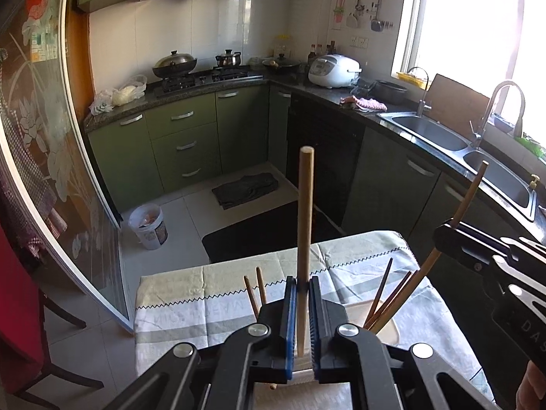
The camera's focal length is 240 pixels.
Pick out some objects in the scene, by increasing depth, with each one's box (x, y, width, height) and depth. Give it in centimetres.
wooden cutting board: [425, 74, 64, 66], 98.0 cm
stainless steel sink: [379, 113, 89, 39], 107.5 cm
silver cooking pot: [153, 50, 44, 29], 111.2 cm
white plastic bag: [112, 75, 35, 31], 111.9 cm
white rice cooker: [308, 55, 54, 34], 119.6 cm
white trash bin: [128, 204, 40, 46], 131.2 cm
silver cooking pot: [215, 49, 27, 18], 137.5 cm
dark floor mat: [202, 201, 140, 62], 151.2 cm
dark floor mat: [212, 173, 67, 37], 178.0 cm

